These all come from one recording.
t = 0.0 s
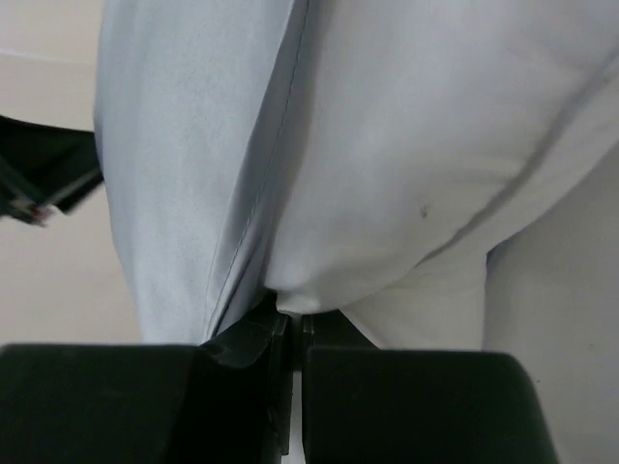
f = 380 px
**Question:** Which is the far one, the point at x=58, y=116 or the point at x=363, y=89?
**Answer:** The point at x=58, y=116

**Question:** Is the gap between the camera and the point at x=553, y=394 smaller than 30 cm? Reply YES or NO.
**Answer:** YES

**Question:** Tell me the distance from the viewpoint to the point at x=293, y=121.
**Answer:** 10.9 cm

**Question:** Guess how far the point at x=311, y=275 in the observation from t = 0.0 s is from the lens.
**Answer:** 10.3 cm

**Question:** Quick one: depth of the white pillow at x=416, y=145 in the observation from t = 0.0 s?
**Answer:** 11.2 cm

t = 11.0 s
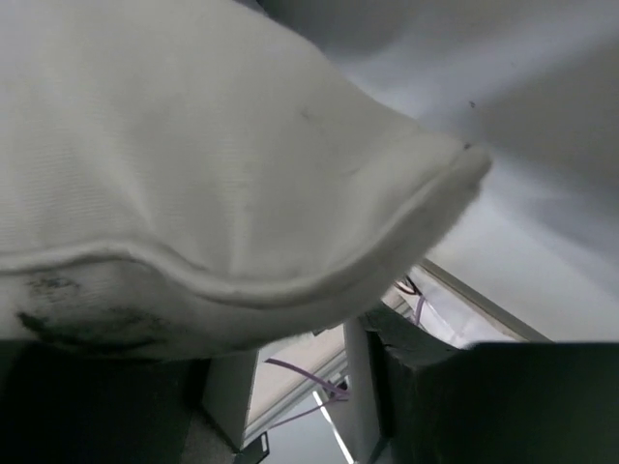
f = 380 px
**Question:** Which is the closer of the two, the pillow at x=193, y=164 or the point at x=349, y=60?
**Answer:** The pillow at x=193, y=164

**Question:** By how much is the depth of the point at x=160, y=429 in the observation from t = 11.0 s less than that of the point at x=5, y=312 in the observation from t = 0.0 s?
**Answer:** 64.2 cm

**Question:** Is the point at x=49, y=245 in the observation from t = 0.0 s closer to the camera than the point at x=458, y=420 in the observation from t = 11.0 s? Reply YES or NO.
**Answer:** NO

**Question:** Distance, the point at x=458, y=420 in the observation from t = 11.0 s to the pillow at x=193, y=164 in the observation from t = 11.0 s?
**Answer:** 5.2 cm

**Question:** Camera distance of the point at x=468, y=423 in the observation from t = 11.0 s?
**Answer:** 3.5 cm

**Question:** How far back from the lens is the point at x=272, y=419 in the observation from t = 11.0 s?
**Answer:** 96.9 cm

